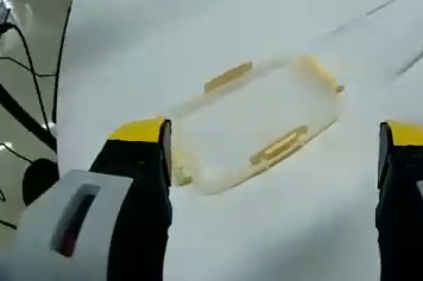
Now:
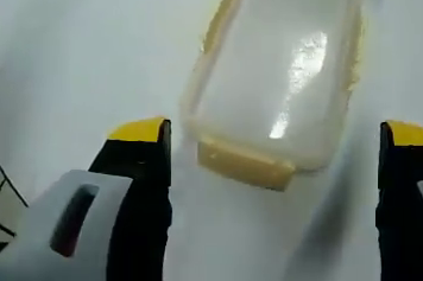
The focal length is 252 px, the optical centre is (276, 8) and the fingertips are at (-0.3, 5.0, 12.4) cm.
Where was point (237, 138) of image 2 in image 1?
[197, 162]
